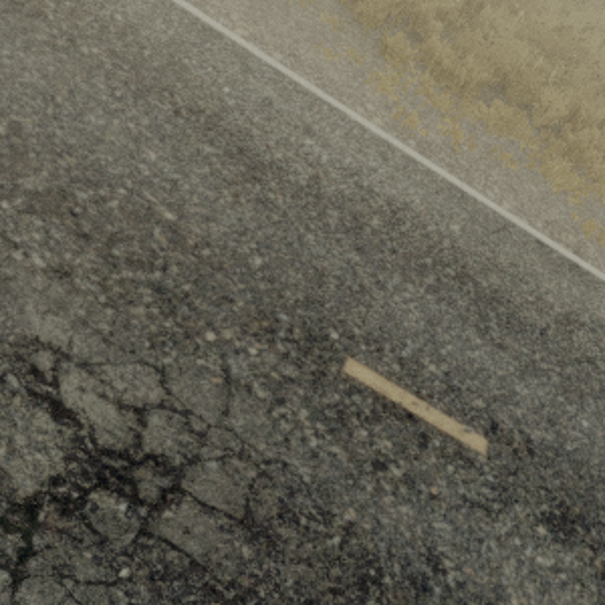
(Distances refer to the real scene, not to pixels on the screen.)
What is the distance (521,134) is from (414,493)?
21.5 ft

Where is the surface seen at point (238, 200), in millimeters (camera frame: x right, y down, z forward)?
(-636, -911, 6374)

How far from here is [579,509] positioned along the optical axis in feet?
19.6

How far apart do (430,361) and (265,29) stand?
5.03m

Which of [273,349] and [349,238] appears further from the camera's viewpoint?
[349,238]

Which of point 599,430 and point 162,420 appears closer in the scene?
point 162,420

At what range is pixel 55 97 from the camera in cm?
608

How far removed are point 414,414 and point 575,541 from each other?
6.00ft

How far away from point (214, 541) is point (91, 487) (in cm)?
93

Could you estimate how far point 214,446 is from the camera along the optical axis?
468cm

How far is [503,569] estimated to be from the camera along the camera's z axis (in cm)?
519

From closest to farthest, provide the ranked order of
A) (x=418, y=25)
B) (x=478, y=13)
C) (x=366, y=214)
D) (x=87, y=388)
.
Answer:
1. (x=87, y=388)
2. (x=366, y=214)
3. (x=418, y=25)
4. (x=478, y=13)

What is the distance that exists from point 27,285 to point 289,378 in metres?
2.19

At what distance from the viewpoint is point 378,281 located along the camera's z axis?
21.6 ft

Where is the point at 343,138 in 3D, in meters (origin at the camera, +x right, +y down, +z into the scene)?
(0.42, -1.78, 7.89)

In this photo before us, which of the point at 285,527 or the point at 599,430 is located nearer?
the point at 285,527

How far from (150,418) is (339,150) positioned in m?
4.24

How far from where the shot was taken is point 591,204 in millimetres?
10023

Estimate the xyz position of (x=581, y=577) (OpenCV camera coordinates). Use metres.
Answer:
(2.40, 2.40, 5.51)

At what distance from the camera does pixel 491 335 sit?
6.88m

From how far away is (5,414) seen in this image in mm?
4131

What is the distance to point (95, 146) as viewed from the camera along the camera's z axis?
595 cm

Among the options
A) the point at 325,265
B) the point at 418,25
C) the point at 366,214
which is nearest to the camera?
the point at 325,265
